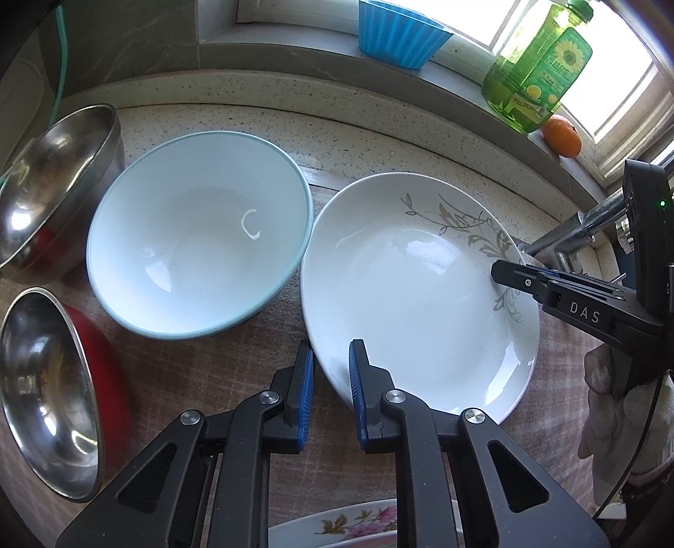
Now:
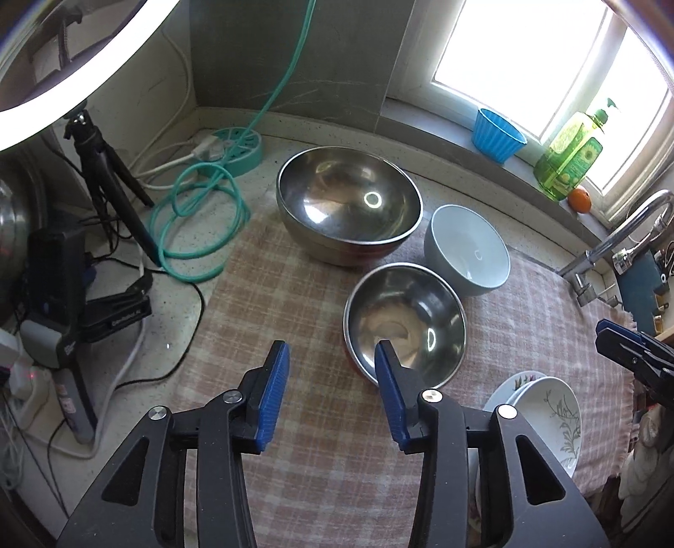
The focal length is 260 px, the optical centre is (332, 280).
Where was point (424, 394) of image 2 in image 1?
on the gripper
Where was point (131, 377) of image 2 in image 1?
out of view
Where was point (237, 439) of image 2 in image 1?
on the gripper
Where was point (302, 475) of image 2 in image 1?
out of view
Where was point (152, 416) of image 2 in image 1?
on the gripper
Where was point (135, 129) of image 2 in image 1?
out of view
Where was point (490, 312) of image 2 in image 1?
hidden
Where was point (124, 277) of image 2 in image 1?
out of view
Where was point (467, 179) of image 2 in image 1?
[347, 99]
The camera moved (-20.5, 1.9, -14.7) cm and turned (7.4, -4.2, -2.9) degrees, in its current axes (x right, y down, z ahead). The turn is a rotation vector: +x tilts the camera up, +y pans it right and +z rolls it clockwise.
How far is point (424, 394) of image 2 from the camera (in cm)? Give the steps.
Same point in image 1: it moves with the camera, so can't triangulate
Depth by eye: about 7.6 cm
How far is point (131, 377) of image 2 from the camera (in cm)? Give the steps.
Same point in image 1: out of view, so can't triangulate
Depth by eye: about 20.5 cm
